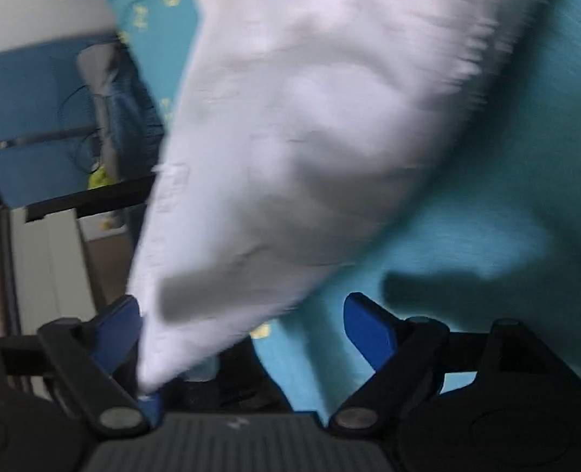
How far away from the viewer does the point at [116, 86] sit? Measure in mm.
Approximately 932mm.
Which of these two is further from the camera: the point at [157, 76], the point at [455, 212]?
The point at [157, 76].
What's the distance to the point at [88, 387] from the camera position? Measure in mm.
Approximately 63mm.
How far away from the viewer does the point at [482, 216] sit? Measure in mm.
Approximately 122mm.
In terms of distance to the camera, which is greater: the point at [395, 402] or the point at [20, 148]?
The point at [20, 148].
